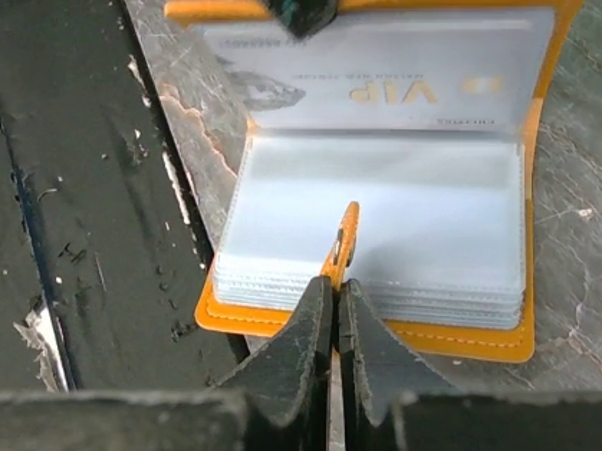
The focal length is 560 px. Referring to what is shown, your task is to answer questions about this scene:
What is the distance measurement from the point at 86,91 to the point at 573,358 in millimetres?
212

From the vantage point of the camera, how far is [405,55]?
0.483 ft

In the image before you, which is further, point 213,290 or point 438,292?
point 213,290

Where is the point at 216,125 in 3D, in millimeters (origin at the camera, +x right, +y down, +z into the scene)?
(-33, -39, 224)

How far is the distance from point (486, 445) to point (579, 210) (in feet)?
0.57

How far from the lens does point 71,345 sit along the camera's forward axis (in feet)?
0.69

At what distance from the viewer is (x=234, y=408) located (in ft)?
0.12

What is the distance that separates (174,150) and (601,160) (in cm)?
15.8

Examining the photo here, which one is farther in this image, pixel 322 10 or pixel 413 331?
pixel 413 331

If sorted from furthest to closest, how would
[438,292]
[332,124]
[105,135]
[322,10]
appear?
[105,135] → [332,124] → [438,292] → [322,10]

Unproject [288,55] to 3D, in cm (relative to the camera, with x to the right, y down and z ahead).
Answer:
(-0.3, -4.6, 15.3)

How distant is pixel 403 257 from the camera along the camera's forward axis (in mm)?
164

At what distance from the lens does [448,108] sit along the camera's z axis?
0.538 feet

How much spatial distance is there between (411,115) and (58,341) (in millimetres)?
149

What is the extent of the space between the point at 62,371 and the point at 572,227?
0.606ft

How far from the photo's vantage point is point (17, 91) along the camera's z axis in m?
0.25

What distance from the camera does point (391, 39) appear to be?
14.3 centimetres

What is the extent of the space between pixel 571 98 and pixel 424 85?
73 mm

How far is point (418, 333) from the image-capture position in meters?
0.16

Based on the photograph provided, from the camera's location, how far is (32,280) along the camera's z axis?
0.22 metres

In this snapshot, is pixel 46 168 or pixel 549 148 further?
pixel 46 168

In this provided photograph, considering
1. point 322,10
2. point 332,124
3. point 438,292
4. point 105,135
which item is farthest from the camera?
point 105,135

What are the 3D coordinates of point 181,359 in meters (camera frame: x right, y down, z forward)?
(-0.041, 0.047, 0.201)
